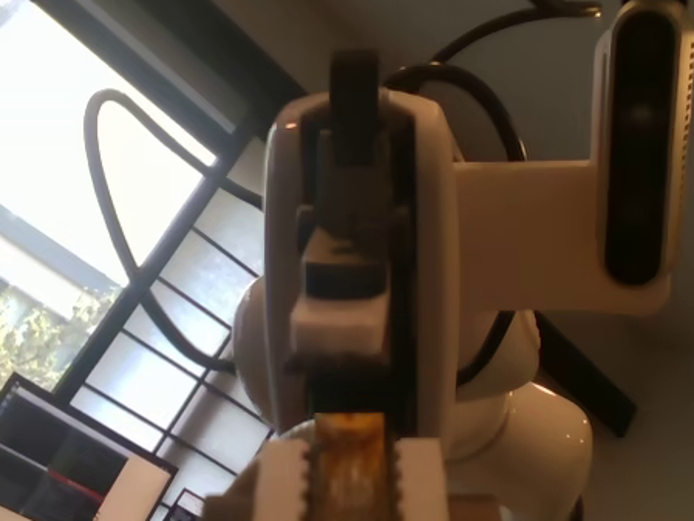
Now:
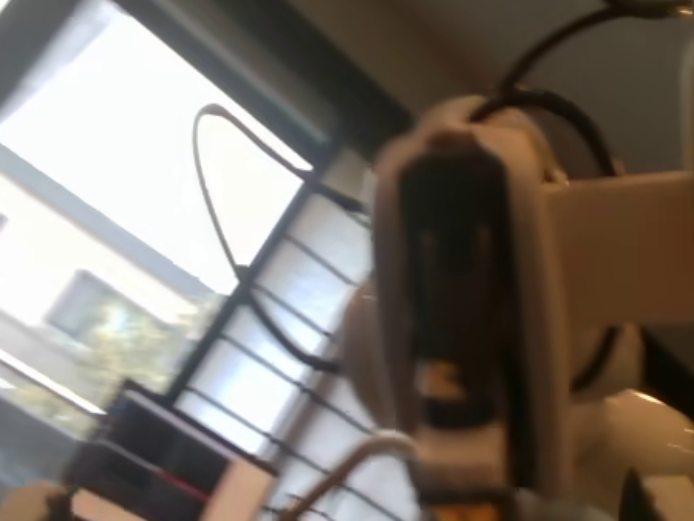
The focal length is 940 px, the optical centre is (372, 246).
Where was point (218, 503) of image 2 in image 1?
[112, 501]
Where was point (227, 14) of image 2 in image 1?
[134, 1]
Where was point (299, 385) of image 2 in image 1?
[199, 379]
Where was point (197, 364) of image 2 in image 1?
[95, 359]
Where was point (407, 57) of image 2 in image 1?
[318, 53]
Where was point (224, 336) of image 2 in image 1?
[125, 330]
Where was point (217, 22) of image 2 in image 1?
[122, 8]
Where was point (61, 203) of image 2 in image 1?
out of view
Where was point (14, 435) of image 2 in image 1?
out of view
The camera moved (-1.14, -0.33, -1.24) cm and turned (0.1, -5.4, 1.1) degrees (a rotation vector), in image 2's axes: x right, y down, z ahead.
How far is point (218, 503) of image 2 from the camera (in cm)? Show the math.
In image 1: (112, 501)
Lens distortion: small
Without the rotation = (112, 501) rotated by (-0.1, 5.4, -1.1) degrees = (210, 501)
Parallax in x = 210 − 218 = -8 px, too small to triangulate
Depth ≈ 225.2 cm
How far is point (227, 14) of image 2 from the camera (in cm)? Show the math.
In image 1: (134, 1)
Lens distortion: small
Without the rotation = (134, 1) rotated by (-0.1, 5.4, -1.1) degrees = (222, 11)
Parallax in x = 222 − 227 = -5 px, too small to triangulate
Depth ≈ 288.6 cm
